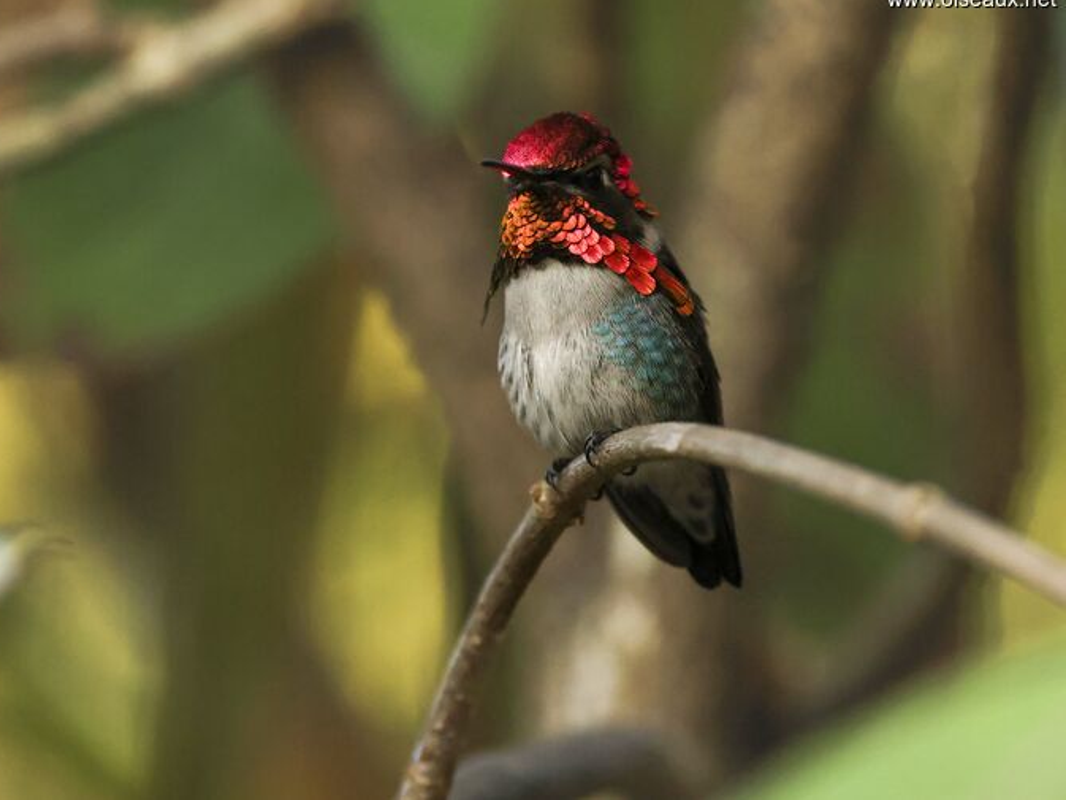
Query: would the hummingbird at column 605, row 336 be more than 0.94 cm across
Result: Yes
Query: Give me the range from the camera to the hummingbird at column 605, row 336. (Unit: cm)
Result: Approximately 27.0 cm
